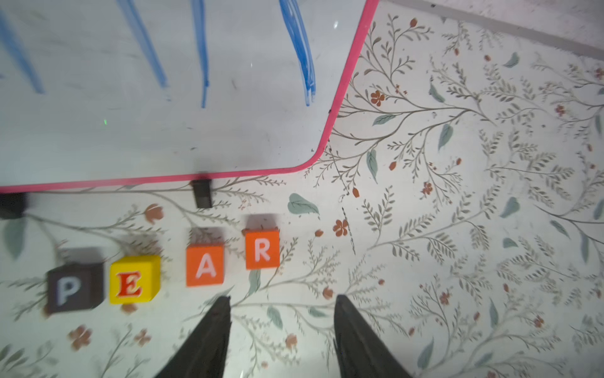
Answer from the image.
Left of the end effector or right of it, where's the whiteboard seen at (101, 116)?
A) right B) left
B)
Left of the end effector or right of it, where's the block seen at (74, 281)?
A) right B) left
B)
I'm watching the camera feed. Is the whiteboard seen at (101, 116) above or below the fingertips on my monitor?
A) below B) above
B)
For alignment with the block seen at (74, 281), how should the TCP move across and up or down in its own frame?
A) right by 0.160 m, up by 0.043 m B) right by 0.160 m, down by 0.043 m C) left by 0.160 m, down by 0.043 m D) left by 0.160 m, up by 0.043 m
C)
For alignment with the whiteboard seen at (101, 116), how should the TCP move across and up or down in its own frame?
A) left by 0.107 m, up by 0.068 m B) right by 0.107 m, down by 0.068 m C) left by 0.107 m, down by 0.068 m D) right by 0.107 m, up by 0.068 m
A)
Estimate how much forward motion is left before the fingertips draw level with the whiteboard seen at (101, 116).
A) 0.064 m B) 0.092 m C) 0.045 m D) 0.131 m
A)
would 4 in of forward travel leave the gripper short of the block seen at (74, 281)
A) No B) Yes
A)
